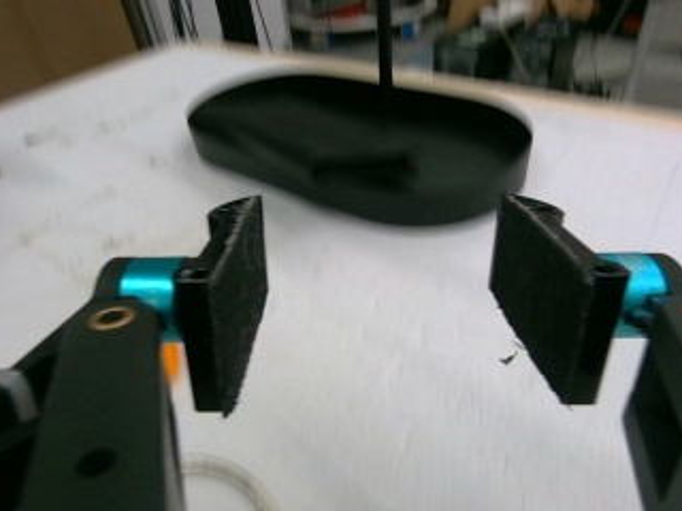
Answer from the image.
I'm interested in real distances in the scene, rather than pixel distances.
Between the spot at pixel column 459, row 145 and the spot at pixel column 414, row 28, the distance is 282.6 cm.
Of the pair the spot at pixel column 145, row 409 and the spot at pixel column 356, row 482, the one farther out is the spot at pixel column 356, row 482.
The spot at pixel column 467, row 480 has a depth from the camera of 17.4 cm.
